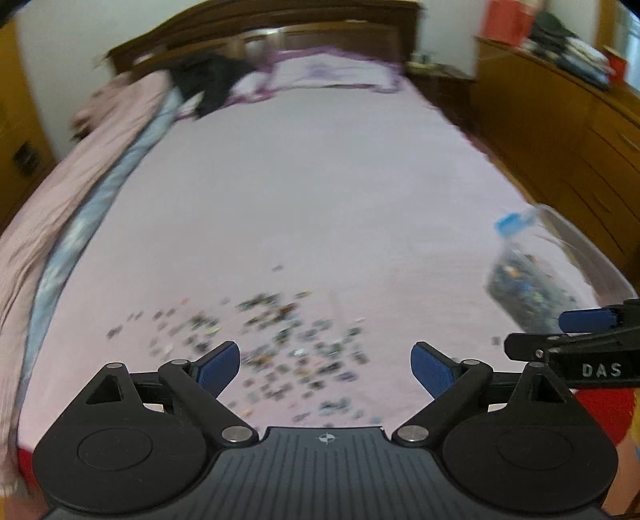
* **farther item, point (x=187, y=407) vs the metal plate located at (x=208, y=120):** Not visible.
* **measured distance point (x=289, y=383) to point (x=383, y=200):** 0.458 m.
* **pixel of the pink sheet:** (x=321, y=180)
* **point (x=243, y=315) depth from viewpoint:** 0.480 m.
